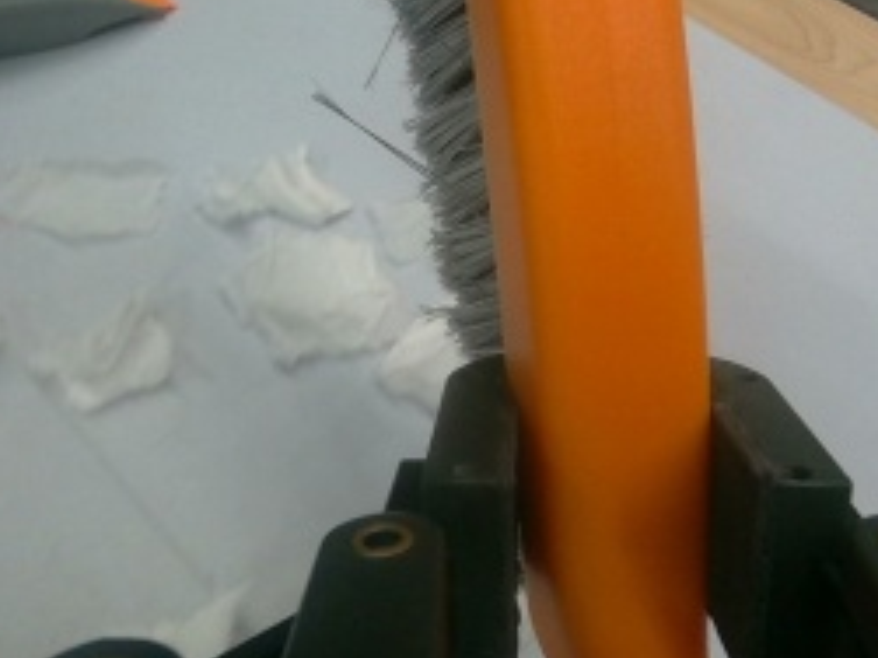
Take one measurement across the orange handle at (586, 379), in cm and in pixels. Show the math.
Physical span ~ 2.3 cm
Edges: (514, 387), (708, 366)
Span in pixels = sqrt((708 - 514)**2 + (387 - 366)**2) = 195 px
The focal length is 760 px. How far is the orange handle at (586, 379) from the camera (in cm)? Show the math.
Distance from the camera = focal length * physical span / span in pixels = 760 * 2.3 / 195 = 9.0 cm
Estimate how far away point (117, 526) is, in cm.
21.1
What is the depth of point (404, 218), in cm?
27.1
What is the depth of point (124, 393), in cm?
23.0
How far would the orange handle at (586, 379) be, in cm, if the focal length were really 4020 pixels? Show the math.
Distance from the camera = focal length * physical span / span in pixels = 4020 * 2.3 / 195 = 47.4 cm
